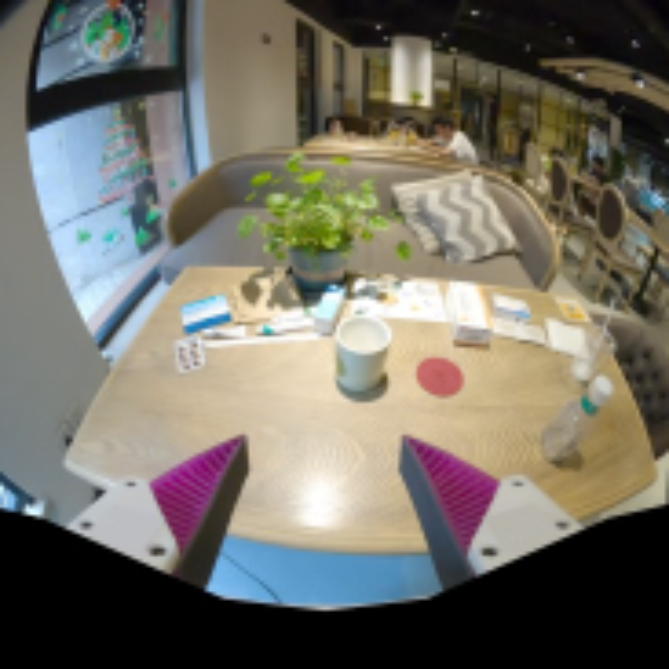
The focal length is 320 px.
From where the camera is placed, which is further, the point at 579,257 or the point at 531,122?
the point at 531,122

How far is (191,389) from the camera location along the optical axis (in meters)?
0.516

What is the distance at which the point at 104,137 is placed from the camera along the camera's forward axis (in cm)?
86.5

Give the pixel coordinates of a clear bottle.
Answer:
[594,385]

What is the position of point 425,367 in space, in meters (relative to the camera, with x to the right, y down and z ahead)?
(0.167, 0.061, 0.566)

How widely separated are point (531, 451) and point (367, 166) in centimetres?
147.2

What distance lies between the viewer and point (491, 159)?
493.1cm

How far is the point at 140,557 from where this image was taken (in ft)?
0.185

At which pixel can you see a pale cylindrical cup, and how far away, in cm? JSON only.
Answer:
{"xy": [363, 356], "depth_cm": 46.2}

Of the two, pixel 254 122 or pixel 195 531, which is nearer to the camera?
pixel 195 531

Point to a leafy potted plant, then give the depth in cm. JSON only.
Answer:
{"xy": [316, 224], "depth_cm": 60.1}

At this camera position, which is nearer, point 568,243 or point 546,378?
point 546,378

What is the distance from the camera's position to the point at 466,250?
4.172 feet

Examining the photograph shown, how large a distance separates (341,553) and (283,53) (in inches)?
139.28

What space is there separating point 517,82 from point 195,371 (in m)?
6.840

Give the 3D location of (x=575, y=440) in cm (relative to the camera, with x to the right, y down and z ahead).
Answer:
(37.5, 16.9, 36.5)

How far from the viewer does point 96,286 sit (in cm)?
107.6

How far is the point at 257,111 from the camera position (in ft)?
6.698

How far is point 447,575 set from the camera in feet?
0.241

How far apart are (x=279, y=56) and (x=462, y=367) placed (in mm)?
3169
